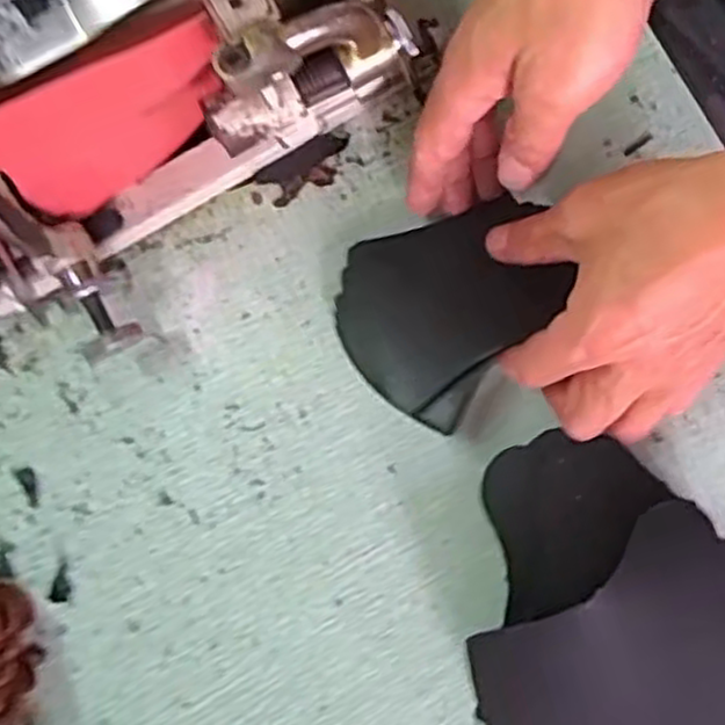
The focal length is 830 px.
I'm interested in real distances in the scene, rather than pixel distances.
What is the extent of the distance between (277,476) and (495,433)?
0.100 meters

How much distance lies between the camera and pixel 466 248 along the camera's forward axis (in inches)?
14.42

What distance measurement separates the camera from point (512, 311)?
0.347 metres

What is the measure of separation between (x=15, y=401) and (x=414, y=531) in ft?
0.626

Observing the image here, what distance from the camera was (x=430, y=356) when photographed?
1.166ft

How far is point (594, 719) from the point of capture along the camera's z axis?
13.06 inches

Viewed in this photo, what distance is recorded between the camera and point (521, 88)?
0.902 feet

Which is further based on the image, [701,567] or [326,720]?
[326,720]

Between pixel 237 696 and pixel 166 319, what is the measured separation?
0.166m

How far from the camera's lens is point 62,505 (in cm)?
40.0

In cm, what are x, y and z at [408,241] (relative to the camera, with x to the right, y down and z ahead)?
(2.2, -5.7, 37.7)

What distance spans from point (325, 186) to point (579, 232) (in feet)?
0.453

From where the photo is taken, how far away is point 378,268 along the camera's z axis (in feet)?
1.238

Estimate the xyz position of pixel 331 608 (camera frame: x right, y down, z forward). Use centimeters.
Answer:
(-1.1, 10.4, 38.9)

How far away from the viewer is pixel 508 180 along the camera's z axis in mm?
325

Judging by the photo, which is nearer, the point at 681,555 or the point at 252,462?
the point at 681,555

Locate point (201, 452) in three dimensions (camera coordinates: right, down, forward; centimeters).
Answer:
(-7.0, 3.7, 39.6)

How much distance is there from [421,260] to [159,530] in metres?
0.167

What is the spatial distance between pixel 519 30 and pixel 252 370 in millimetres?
202

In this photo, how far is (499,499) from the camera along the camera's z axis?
0.362 m

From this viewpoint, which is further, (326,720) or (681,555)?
(326,720)
